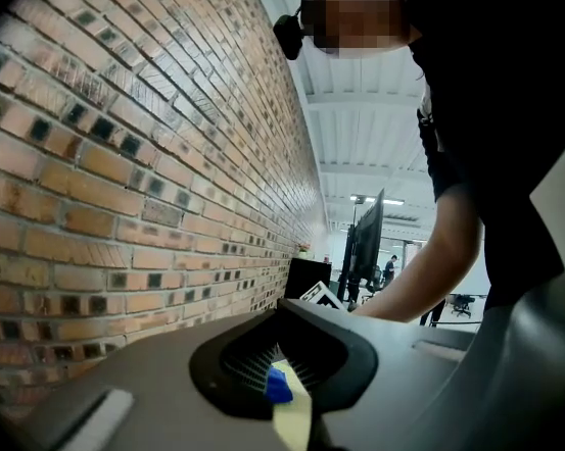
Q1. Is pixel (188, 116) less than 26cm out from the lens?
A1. No.

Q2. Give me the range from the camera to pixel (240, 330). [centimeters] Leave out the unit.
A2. 7.7

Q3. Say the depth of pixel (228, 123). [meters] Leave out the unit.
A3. 0.518

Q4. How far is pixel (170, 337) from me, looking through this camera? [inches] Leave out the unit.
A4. 2.3

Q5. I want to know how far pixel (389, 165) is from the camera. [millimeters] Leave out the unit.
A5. 2462

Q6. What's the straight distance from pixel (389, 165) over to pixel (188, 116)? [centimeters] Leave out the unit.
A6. 320.5

